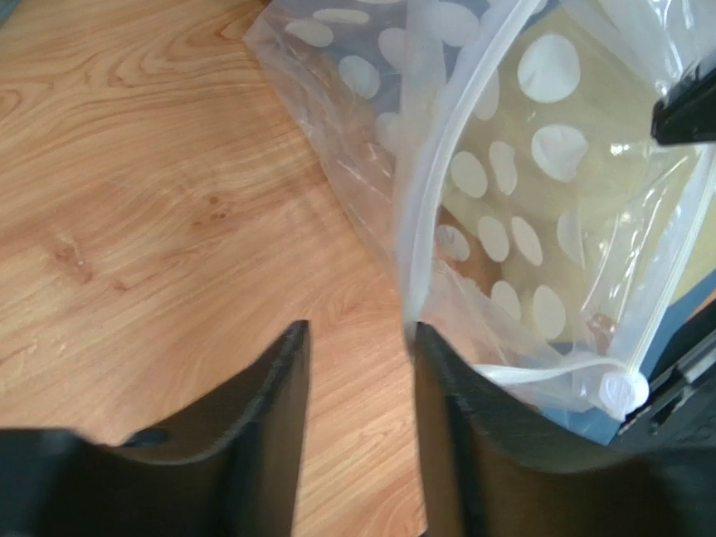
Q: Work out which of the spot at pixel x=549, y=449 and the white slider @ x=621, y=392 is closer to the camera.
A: The spot at pixel x=549, y=449.
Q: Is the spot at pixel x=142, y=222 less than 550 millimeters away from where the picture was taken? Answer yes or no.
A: Yes.
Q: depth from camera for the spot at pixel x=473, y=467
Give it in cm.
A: 7.2 centimeters.
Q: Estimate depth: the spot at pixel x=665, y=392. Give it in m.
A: 0.472 meters.
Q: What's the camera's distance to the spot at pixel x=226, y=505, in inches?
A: 2.4 inches.
